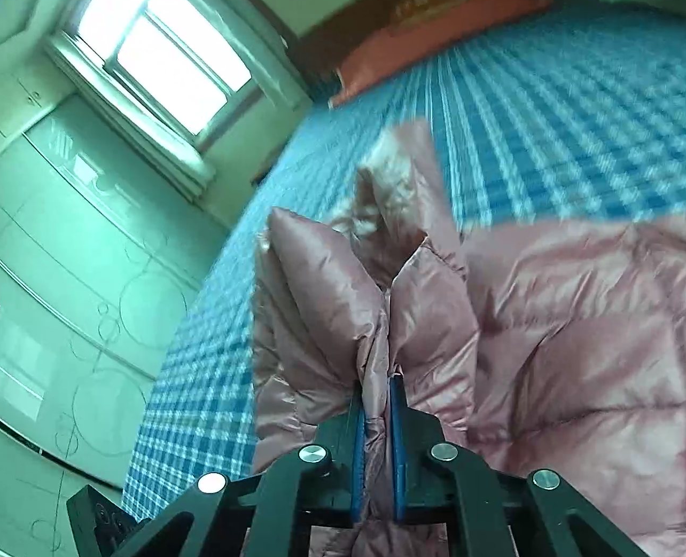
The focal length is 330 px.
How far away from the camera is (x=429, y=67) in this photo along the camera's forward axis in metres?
0.830

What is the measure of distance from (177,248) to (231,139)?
0.845 meters

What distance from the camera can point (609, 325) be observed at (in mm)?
121

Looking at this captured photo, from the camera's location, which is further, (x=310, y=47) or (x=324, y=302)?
(x=310, y=47)

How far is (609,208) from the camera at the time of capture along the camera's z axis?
189 mm

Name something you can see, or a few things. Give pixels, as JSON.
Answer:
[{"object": "pink puffer jacket", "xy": [614, 355]}]

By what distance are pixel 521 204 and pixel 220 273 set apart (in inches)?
23.83

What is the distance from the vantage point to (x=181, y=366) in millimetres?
518

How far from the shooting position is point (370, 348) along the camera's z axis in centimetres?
10.9

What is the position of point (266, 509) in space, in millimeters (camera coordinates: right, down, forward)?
(-17, 46, 54)

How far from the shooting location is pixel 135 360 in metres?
1.694

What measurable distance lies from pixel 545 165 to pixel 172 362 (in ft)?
2.169

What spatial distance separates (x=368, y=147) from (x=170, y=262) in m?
1.955

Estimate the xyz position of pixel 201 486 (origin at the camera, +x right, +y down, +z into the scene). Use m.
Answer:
(-0.035, 0.048, 0.062)

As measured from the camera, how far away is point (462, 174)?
1.120ft

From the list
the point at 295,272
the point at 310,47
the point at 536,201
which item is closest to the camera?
the point at 295,272

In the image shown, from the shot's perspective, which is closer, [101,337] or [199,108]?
[101,337]

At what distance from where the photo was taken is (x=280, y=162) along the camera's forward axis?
1.076 meters
